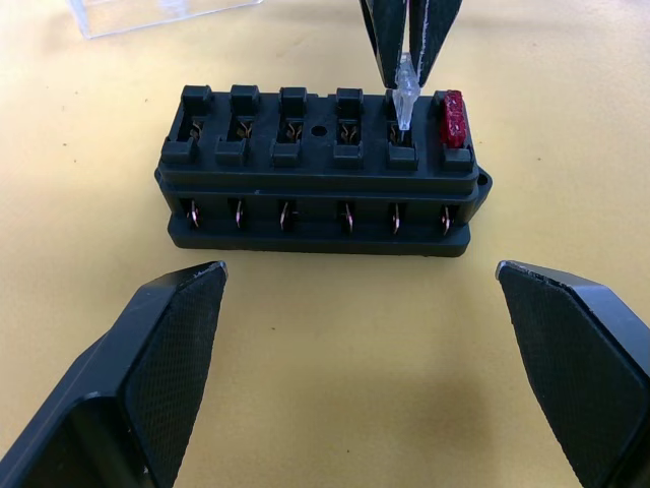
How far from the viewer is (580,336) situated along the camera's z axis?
0.229ft

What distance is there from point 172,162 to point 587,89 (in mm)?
172

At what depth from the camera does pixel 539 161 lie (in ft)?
0.487

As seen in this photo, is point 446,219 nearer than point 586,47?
Yes

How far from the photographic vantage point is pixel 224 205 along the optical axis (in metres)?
0.124

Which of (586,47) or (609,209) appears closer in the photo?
(609,209)

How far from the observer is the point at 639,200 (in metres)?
0.137

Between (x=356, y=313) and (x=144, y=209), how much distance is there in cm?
8.4

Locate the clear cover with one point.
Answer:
[152, 13]

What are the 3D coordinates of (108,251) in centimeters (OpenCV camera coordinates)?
(-7.2, 0.3, 13.2)

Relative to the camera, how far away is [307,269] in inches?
5.09

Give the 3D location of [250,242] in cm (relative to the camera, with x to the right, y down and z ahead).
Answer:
(-2.4, 0.0, 12.8)

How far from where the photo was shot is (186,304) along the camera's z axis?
0.076 metres

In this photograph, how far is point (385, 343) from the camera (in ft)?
0.371

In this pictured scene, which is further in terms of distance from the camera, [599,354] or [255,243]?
[255,243]

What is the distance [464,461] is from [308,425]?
1.54 inches

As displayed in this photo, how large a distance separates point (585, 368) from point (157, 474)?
0.074 m

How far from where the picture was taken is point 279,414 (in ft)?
0.337
